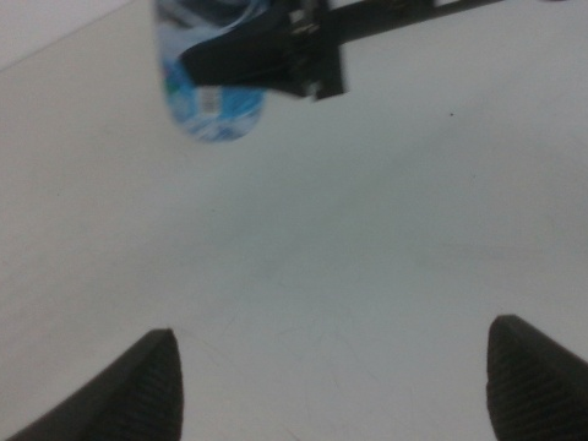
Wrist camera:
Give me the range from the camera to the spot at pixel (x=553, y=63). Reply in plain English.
The range from the camera to the spot at pixel (x=553, y=63) is 50.4 centimeters.

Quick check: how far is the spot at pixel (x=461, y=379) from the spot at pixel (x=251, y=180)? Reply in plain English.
The distance separating the spot at pixel (x=461, y=379) and the spot at pixel (x=251, y=180) is roughly 22.8 centimeters.

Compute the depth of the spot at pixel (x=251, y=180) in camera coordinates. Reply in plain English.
Relative to the camera, the spot at pixel (x=251, y=180) sits at a depth of 46.8 centimeters.

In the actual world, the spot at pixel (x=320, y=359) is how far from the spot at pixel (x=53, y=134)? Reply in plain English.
Measured point to point, the spot at pixel (x=320, y=359) and the spot at pixel (x=53, y=134) are 33.3 centimeters apart.

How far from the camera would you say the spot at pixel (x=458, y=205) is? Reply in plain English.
The spot at pixel (x=458, y=205) has a depth from the camera of 42.8 centimeters.

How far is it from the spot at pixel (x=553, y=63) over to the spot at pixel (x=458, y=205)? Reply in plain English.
The direct distance between the spot at pixel (x=553, y=63) and the spot at pixel (x=458, y=205) works out to 18.9 centimeters.

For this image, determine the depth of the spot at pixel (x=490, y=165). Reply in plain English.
In camera coordinates, the spot at pixel (x=490, y=165) has a depth of 44.6 centimeters.

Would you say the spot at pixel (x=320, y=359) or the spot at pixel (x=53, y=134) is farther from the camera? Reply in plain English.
Between the spot at pixel (x=320, y=359) and the spot at pixel (x=53, y=134), the one lying at greater depth is the spot at pixel (x=53, y=134).

